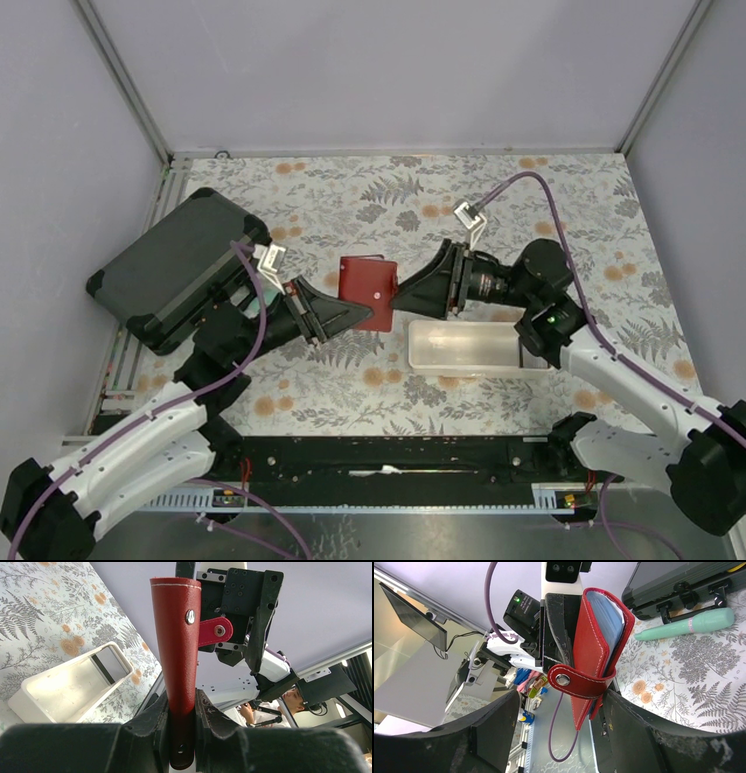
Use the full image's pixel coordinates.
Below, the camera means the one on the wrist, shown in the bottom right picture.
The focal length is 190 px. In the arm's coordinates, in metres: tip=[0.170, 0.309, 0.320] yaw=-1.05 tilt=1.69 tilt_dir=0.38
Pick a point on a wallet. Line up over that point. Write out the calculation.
Wallet: at (590, 649)
Spot straight below the gripper: (582, 705)
Offset right in the image ≈ 0.040 m
Offset up in the image ≈ 0.008 m
Image right, in the arm's axes = (cos(yaw), sin(yaw)) = (cos(-1.05), sin(-1.05)) = (0.498, -0.867)
Image up, in the arm's axes = (-sin(yaw), cos(yaw)) = (0.867, 0.498)
Move = offset right × image right + offset up × image up = 0.040 × (0.498, -0.867) + 0.008 × (0.867, 0.498) = (0.027, -0.031) m
Target = tip + move = (0.170, 0.309) + (0.027, -0.031) = (0.197, 0.278) m
Length of the move = √(0.027² + (-0.031)²) = 0.041 m
Lined up to begin with (within 0.02 m)? 0.041 ≥ 0.02, so no
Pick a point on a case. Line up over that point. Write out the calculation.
Case: at (681, 583)
Spot straight below the gripper: (582, 705)
Offset right in the image ≈ 0.160 m
Offset up in the image ≈ 0.350 m
Image right, in the arm's axes = (cos(yaw), sin(yaw)) = (cos(-1.05), sin(-1.05)) = (0.498, -0.867)
Image up, in the arm's axes = (-sin(yaw), cos(yaw)) = (0.867, 0.498)
Move = offset right × image right + offset up × image up = 0.160 × (0.498, -0.867) + 0.350 × (0.867, 0.498) = (0.383, 0.036) m
Target = tip + move = (0.170, 0.309) + (0.383, 0.036) = (0.553, 0.345) m
Length of the move = √(0.383² + 0.036²) = 0.385 m
Lined up to begin with (within 0.02 m)? 0.385 ≥ 0.02, so no
